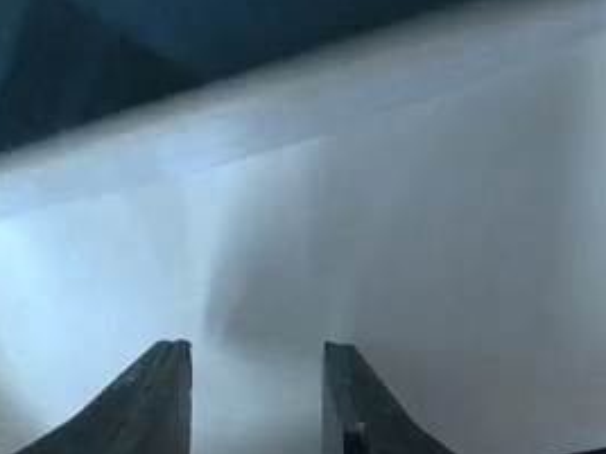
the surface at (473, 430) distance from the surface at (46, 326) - 7.5 cm
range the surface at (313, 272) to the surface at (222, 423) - 3.7 cm
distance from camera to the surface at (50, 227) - 15.9 cm
